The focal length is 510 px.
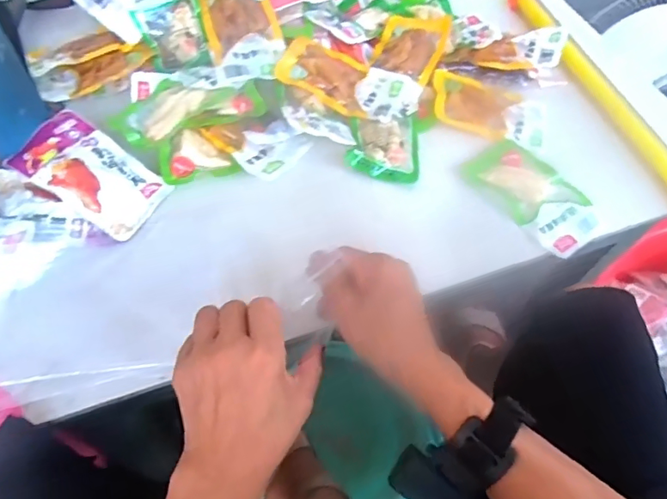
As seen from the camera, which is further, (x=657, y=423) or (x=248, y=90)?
(x=248, y=90)

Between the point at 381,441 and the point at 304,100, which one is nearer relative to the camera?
the point at 304,100

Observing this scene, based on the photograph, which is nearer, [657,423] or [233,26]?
[657,423]

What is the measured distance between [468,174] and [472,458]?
0.981 feet

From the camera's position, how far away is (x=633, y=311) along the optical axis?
452 mm

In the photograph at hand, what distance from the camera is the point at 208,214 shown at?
48.0cm

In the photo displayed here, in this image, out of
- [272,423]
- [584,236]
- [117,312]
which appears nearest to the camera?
[272,423]

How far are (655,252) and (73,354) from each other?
2.955 ft

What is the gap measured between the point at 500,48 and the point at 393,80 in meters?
0.139

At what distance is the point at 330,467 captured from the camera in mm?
692

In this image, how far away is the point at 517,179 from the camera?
51.9 centimetres

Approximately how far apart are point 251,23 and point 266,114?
0.108 metres

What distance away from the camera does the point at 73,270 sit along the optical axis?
0.438 metres

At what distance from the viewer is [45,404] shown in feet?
1.234

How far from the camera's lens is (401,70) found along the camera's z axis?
581 millimetres

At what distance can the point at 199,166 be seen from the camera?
508 millimetres

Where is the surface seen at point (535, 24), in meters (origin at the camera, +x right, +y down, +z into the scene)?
(0.275, -0.306, 0.686)

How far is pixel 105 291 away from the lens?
1.421 feet

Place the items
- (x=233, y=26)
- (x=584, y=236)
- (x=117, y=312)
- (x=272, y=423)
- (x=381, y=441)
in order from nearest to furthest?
(x=272, y=423) < (x=117, y=312) < (x=584, y=236) < (x=233, y=26) < (x=381, y=441)

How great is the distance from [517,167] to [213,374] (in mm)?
376

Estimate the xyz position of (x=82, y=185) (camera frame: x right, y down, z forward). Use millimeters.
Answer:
(-230, -59, 464)

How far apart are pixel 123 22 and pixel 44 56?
0.327 feet

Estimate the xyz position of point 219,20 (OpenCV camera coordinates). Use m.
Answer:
(-0.125, -0.253, 0.557)
